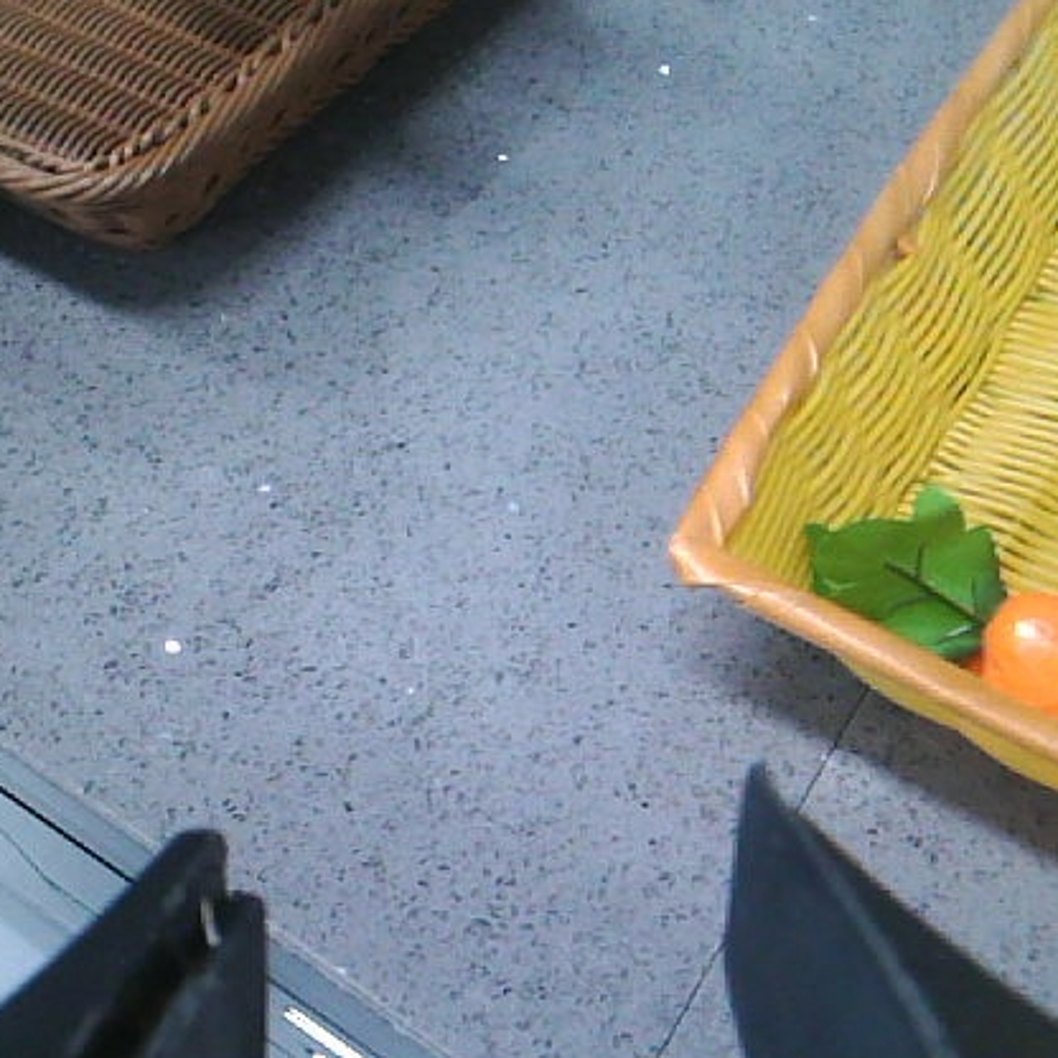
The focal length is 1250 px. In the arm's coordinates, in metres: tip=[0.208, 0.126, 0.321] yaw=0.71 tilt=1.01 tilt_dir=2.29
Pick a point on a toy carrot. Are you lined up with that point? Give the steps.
Toy carrot: pixel (924, 573)
Where the gripper would land if lowered straight down: below the image
Offset right in the image ≈ 0.110 m
Offset up in the image ≈ 0.146 m
Image right, in the arm's axes = (cos(yaw), sin(yaw)) = (cos(0.71), sin(0.71)) = (0.758, 0.652)
Image up, in the arm's axes = (-sin(yaw), cos(yaw)) = (-0.652, 0.758)
Move = offset right * image right + offset up * image up = 0.110 * (0.758, 0.652) + 0.146 * (-0.652, 0.758) = (-0.012, 0.182) m
Goal = tip + move = (0.208, 0.126) + (-0.012, 0.182) = (0.196, 0.308) m
Distance to move = sqrt((-0.012)^2 + 0.182^2) = 0.182 m
Lined up (within 0.02 m)? 0.182 >= 0.02, so no
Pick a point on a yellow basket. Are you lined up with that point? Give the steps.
Yellow basket: pixel (1005, 349)
Where the gripper would land if lowered straight down: below the image
Offset right in the image ≈ 0.171 m
Offset up in the image ≈ 0.263 m
Image right, in the arm's axes = (cos(yaw), sin(yaw)) = (cos(0.71), sin(0.71)) = (0.758, 0.652)
Image up, in the arm's axes = (-sin(yaw), cos(yaw)) = (-0.652, 0.758)
Move = offset right * image right + offset up * image up = 0.171 * (0.758, 0.652) + 0.263 * (-0.652, 0.758) = (-0.042, 0.311) m
Goal = tip + move = (0.208, 0.126) + (-0.042, 0.311) = (0.166, 0.437) m
Distance to move = sqrt((-0.042)^2 + 0.311^2) = 0.314 m
Lined up (within 0.02 m)? 0.314 >= 0.02, so no
